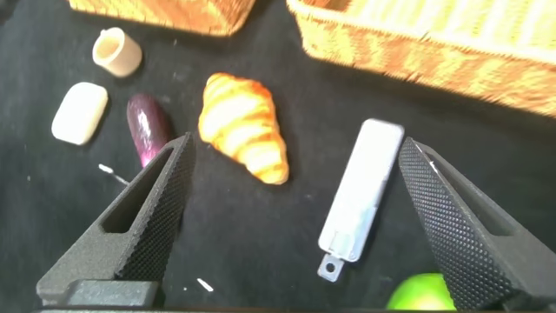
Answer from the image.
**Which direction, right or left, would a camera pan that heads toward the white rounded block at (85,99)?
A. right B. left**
B

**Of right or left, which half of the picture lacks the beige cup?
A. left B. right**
B

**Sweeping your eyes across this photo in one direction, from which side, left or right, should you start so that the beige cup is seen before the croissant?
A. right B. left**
B

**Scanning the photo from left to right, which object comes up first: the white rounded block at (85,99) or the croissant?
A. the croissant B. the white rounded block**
B

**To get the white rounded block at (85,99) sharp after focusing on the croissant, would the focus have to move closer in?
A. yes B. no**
B

